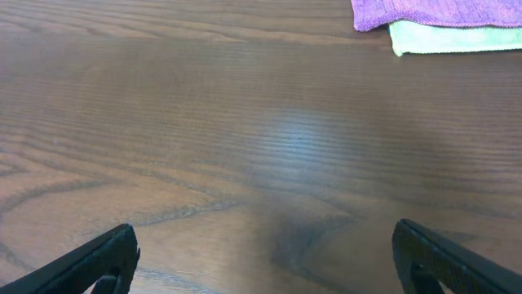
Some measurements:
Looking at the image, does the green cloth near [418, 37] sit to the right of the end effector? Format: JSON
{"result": true}

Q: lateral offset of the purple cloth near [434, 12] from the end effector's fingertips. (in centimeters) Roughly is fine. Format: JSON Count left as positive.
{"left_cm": -16}

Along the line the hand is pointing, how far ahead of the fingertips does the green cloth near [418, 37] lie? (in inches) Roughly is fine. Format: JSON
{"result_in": 8}

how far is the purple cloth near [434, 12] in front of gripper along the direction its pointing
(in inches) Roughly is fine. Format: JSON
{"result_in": 8}

